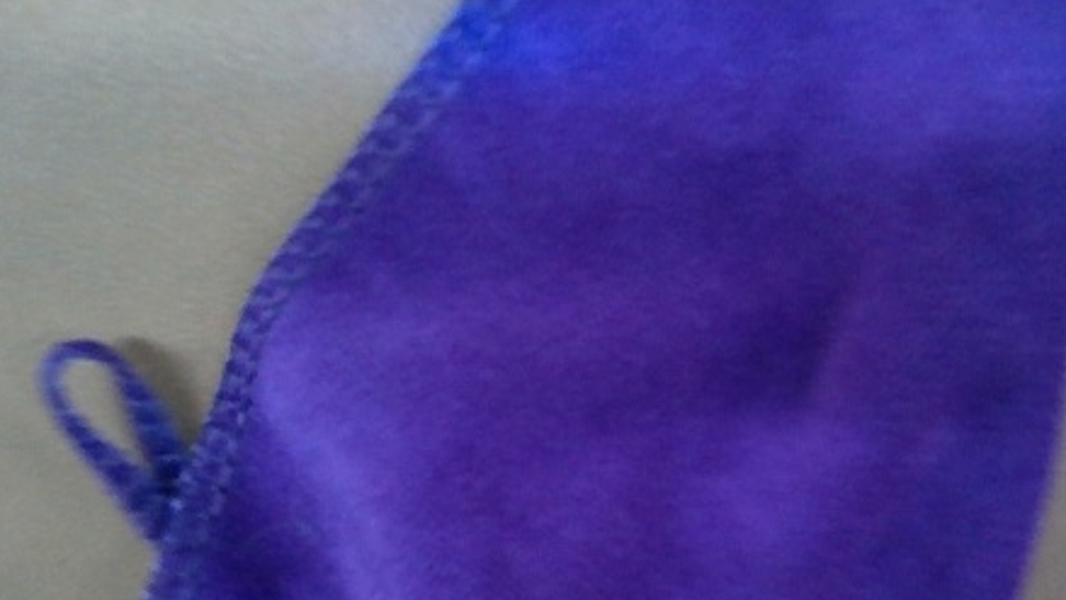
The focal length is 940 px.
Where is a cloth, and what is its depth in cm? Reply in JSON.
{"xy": [698, 341], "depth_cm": 11.7}
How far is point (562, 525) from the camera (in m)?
0.116
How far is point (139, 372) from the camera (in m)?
0.127
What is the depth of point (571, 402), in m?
0.116
